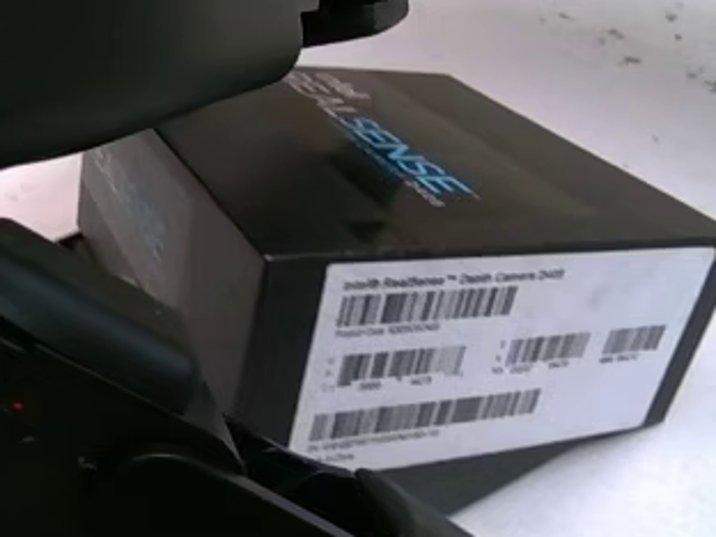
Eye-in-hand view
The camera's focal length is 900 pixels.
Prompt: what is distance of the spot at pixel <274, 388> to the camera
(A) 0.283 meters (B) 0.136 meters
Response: (B)

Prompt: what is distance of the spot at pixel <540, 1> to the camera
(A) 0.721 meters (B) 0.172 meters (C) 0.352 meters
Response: (C)

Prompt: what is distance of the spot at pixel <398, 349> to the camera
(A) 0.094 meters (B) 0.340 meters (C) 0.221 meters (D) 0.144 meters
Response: (D)

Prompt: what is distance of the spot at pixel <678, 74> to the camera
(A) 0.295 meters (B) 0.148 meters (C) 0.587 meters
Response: (A)

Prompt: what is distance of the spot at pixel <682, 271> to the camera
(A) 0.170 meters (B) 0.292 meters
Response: (A)

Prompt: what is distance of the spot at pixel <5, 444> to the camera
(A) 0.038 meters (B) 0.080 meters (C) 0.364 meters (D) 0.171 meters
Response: (B)

